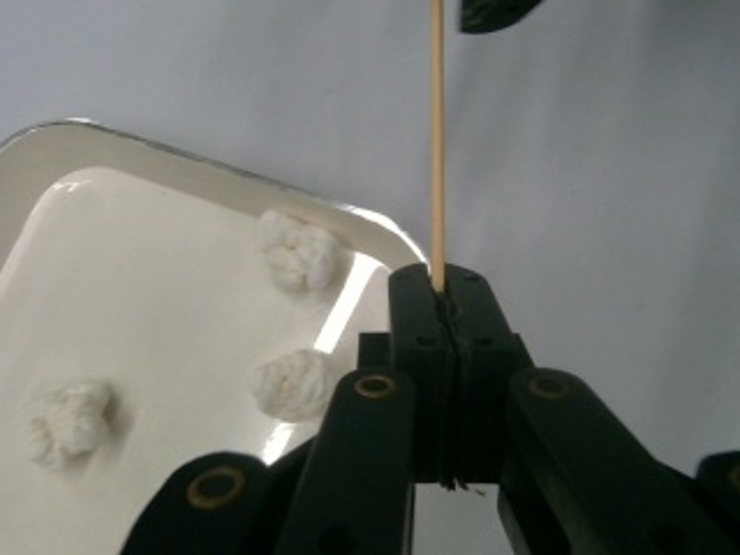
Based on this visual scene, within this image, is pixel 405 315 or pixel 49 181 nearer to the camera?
pixel 405 315

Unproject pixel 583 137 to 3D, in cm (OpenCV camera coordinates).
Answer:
(6.7, -4.4, 15.4)

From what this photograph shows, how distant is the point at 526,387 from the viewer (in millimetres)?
71

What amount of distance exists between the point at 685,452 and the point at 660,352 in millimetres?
27

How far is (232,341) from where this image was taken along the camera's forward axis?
6.00 inches

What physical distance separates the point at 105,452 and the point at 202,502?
0.116 m

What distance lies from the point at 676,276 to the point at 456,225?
0.065 metres

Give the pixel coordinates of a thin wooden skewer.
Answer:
(438, 139)

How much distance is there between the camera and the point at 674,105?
0.153m

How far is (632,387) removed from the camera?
5.44 inches

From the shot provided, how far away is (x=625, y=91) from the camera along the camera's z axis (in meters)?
0.155

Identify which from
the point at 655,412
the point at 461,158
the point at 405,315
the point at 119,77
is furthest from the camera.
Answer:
the point at 119,77

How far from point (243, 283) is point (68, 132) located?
7.2 cm

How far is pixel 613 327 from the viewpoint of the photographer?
142mm

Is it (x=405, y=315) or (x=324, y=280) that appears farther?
(x=324, y=280)

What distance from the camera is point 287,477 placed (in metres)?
0.064

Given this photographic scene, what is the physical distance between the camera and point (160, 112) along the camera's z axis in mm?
174

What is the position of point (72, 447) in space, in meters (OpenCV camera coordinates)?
(-0.082, 0.047, 0.140)
